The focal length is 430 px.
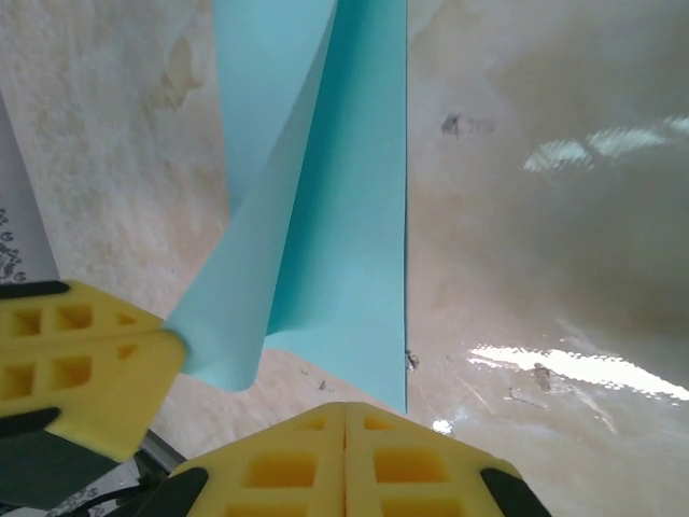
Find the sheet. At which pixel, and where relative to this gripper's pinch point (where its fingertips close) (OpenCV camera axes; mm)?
[345, 215], offset (-1, -52, 59)

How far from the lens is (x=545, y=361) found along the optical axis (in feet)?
0.368

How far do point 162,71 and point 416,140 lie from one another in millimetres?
167

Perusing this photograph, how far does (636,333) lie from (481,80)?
0.070 meters

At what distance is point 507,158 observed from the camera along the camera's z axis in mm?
106

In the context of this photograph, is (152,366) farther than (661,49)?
Yes

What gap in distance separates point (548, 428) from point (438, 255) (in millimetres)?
57

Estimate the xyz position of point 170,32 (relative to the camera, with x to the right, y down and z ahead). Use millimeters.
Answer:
(-86, -113, 206)

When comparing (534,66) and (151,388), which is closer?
(534,66)

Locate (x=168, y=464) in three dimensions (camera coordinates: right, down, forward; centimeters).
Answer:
(-16.9, 19.3, 40.3)

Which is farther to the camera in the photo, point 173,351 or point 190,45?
point 190,45

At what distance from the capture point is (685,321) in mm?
88

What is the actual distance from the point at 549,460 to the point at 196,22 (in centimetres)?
21.7

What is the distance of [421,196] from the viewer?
0.127 metres

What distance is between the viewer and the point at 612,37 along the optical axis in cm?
8.5

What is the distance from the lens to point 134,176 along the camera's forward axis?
288mm

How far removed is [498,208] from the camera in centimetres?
11.1

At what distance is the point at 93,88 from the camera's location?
0.303 meters
